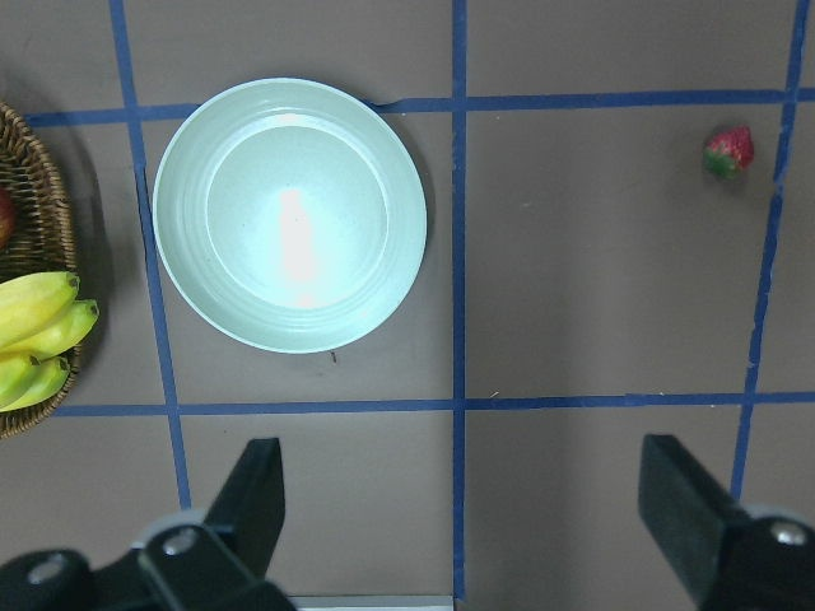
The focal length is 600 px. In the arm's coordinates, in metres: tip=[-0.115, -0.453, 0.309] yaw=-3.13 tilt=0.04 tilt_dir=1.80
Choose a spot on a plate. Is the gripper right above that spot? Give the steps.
Plate: pixel (289, 215)
Spot straight below the gripper: (437, 255)
Offset right in the image ≈ -0.110 m
Offset up in the image ≈ 0.034 m
Image right, in the arm's axes = (cos(yaw), sin(yaw)) = (cos(-3.13), sin(-3.13)) = (-1.000, -0.012)
Image up, in the arm's axes = (-sin(yaw), cos(yaw)) = (0.012, -1.000)
Move = offset right × image right + offset up × image up = -0.110 × (-1.000, -0.012) + 0.034 × (0.012, -1.000) = (0.110, -0.033) m
Target = tip + move = (-0.115, -0.453) + (0.110, -0.033) = (-0.005, -0.486) m
Length of the move = √(0.110² + (-0.033)²) = 0.115 m
Lined up (within 0.02 m)? 0.115 ≥ 0.02, so no
